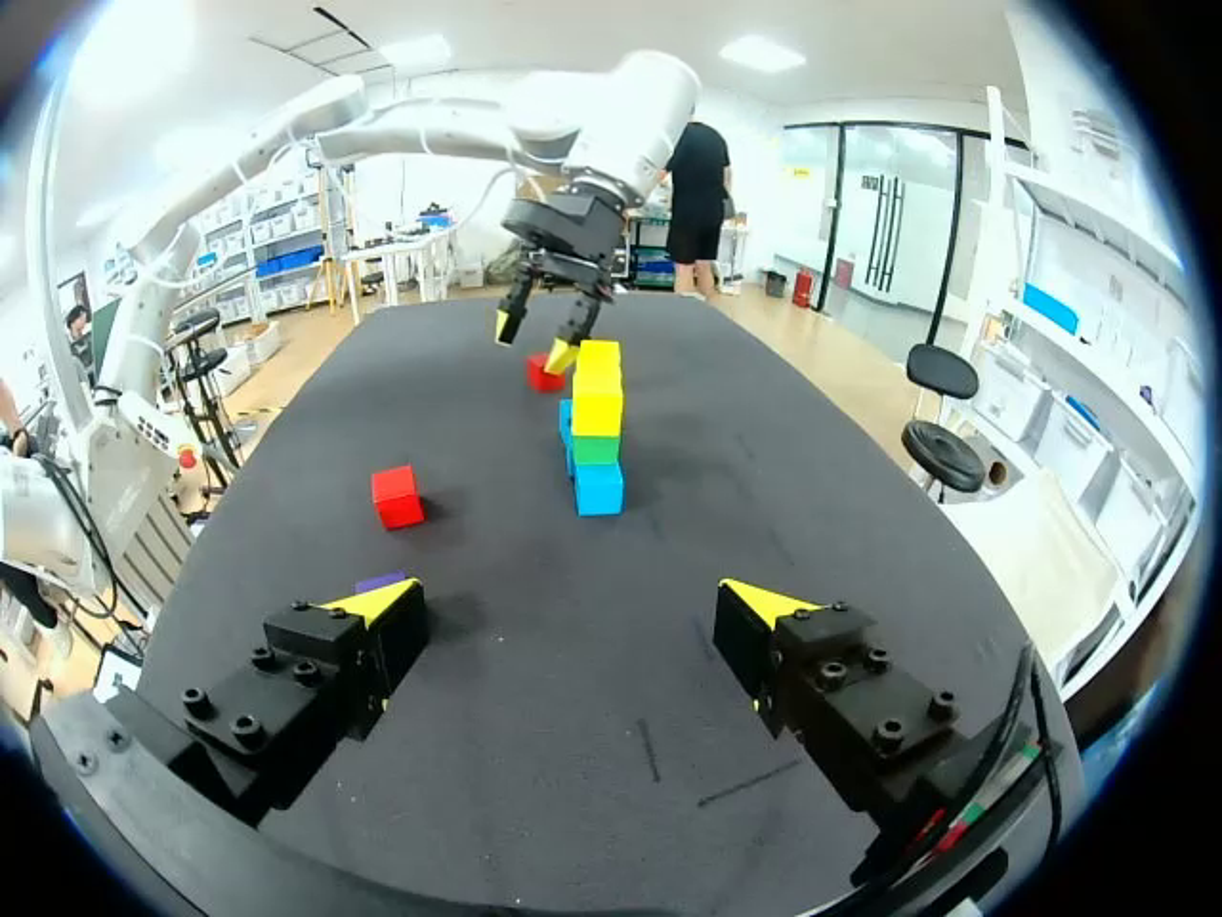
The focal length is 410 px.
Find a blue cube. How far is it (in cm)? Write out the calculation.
Pixel: (600, 482)
Edge pixels: (575, 490), (623, 490)
Size in pixels = 623 - 575 = 48 px
Real size ≈ 3.2 cm
Depth = focal length · real size / size in pixels = 410 · 3.2 / 48 = 27.3 cm
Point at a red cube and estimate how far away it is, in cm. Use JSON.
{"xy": [396, 497], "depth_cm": 24.6}
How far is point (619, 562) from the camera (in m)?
0.249
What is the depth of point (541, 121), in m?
0.327
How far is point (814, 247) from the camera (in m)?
3.701
